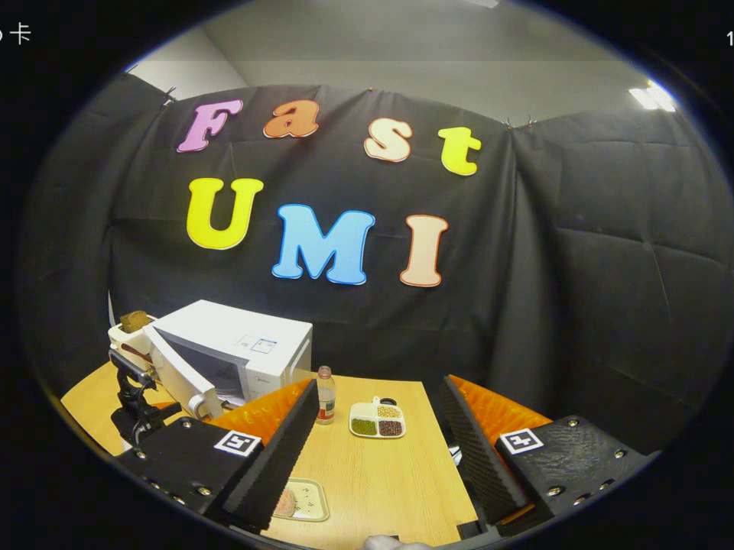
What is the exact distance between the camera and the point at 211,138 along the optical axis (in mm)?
730

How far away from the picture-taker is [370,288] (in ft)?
2.872

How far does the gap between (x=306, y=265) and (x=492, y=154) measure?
0.904 m

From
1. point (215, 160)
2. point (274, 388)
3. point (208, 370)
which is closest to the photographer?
point (274, 388)

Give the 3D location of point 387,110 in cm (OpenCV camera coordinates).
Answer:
(7.2, -76.5, 78.6)

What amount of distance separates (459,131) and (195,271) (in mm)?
1257

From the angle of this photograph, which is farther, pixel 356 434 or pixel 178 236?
pixel 178 236

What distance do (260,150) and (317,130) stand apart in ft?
0.778

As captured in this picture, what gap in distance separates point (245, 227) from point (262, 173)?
0.791 feet

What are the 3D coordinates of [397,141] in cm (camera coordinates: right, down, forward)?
(11.2, -58.3, 80.9)

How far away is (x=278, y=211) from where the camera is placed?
2.683 feet

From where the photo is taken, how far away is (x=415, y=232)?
2.811 ft

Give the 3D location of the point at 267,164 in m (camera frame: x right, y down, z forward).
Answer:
(-0.380, -0.472, 0.784)

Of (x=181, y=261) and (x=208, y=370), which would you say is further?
(x=181, y=261)

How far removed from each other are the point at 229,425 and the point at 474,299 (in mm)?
935

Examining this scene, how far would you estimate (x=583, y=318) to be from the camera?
46.4 cm

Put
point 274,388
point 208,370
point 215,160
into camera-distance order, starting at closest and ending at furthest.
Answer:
point 274,388
point 208,370
point 215,160

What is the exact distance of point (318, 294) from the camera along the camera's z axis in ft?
2.854

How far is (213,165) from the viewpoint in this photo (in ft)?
2.481

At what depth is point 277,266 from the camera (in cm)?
84.4

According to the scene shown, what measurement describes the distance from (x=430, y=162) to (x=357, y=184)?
11.83 inches

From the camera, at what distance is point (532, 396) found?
0.570 metres
